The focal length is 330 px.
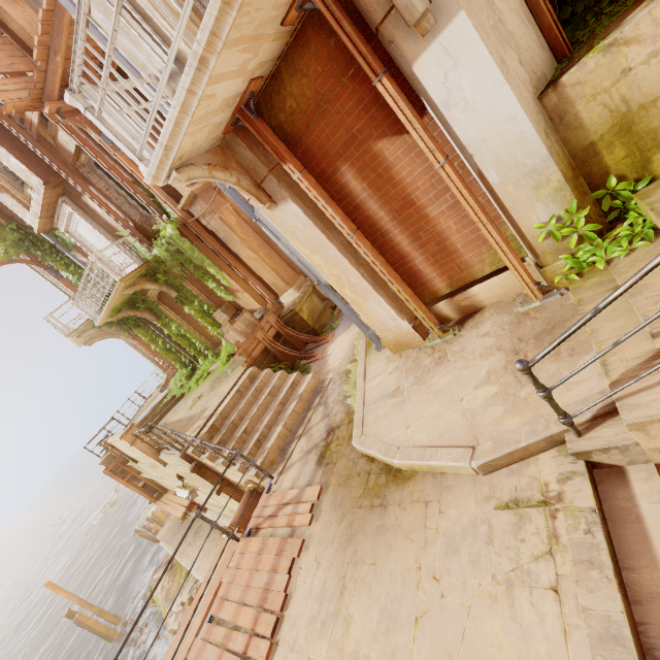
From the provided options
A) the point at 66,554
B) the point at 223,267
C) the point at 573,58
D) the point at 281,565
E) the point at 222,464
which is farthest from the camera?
the point at 66,554

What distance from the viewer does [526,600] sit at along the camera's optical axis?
2486 mm

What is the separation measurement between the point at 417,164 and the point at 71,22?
968 centimetres

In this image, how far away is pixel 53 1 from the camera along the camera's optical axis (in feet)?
23.7

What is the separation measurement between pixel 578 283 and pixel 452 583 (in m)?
3.43

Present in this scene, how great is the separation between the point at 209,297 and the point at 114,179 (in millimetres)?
5021

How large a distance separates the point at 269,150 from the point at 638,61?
3.78 metres

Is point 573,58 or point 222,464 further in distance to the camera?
point 222,464

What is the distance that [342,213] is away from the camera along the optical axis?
4.68m

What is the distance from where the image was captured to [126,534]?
36.0 m

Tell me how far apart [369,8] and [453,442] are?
451 centimetres

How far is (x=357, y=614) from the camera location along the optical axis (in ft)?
11.0

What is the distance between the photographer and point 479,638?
8.30ft

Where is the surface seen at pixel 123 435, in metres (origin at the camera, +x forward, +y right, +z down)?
(9.38, -5.88, 3.01)

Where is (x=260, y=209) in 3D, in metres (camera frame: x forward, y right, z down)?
(5.12, -1.08, -1.86)

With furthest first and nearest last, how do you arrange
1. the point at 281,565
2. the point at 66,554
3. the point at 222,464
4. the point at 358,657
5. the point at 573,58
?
the point at 66,554, the point at 222,464, the point at 281,565, the point at 573,58, the point at 358,657

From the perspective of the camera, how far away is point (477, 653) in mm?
2477

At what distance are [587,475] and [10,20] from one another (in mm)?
14754

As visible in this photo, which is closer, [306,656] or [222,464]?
[306,656]

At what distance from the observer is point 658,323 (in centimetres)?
258

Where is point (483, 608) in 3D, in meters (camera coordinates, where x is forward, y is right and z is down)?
(2.64, 1.23, 2.23)

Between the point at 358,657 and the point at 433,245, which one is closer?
the point at 358,657

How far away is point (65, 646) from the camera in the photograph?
2672cm
